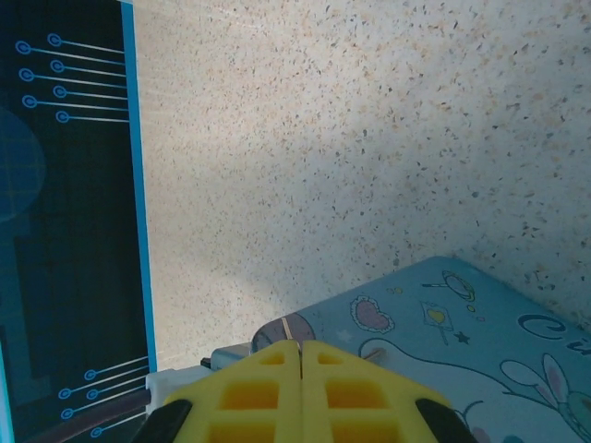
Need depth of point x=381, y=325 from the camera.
13.2 cm
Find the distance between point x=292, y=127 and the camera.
28.3 cm
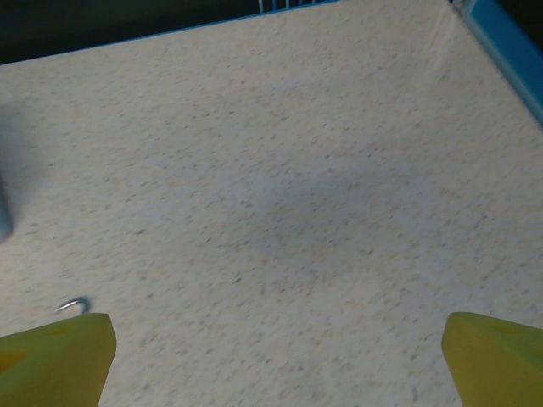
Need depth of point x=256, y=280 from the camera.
27.3 cm
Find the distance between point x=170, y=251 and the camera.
29.1 cm
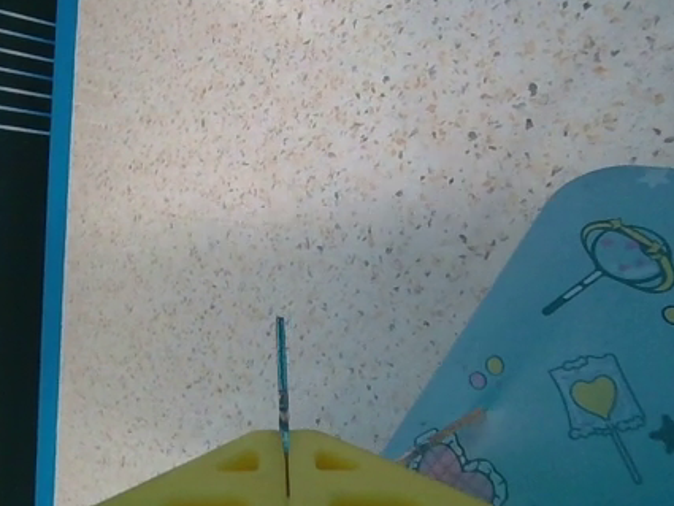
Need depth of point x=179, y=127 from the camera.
38.7 cm
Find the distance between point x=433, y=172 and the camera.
24.4 cm
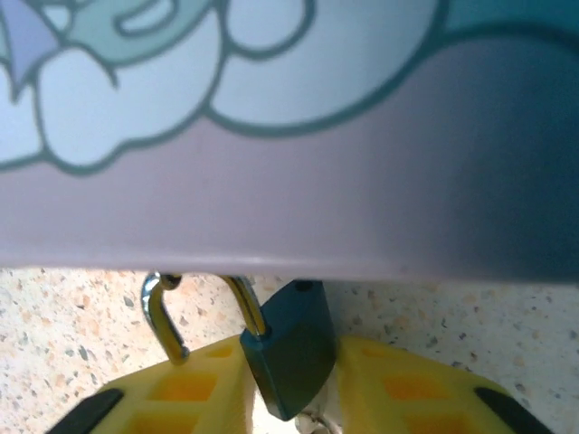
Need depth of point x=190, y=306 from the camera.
11.1 cm
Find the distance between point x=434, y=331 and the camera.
9.3 cm
